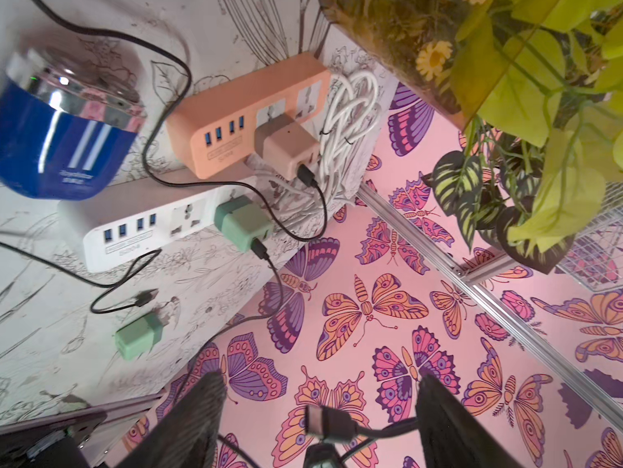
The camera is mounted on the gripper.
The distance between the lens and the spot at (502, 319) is 755 mm.
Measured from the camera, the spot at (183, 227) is 260 mm away.
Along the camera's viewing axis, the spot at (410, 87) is 233 mm out.
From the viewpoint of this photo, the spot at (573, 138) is 141 mm away.
